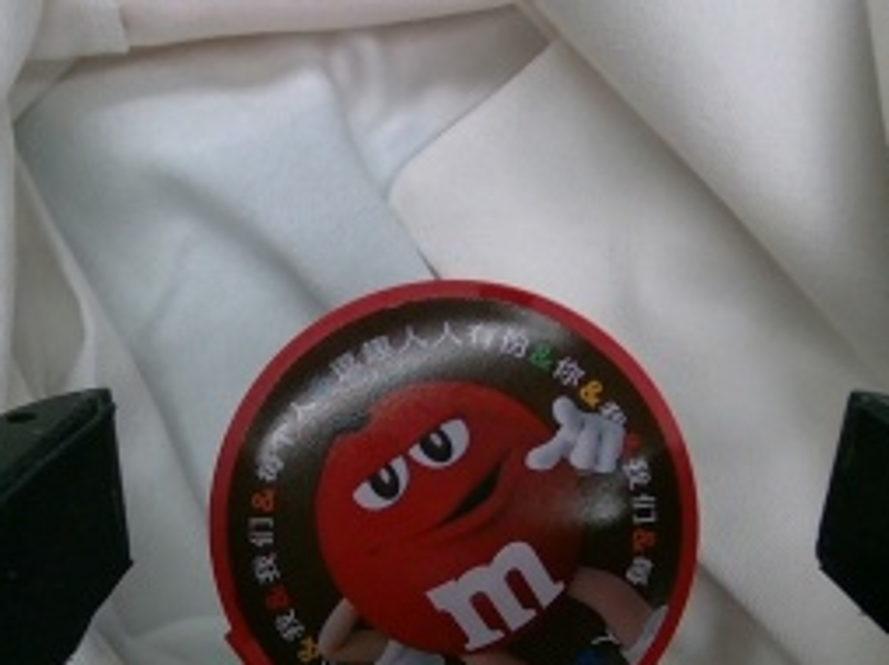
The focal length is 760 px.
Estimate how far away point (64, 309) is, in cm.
16.7
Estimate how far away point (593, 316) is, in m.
0.173
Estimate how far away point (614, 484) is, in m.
0.098
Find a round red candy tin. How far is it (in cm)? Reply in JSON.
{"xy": [456, 495], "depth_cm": 9.7}
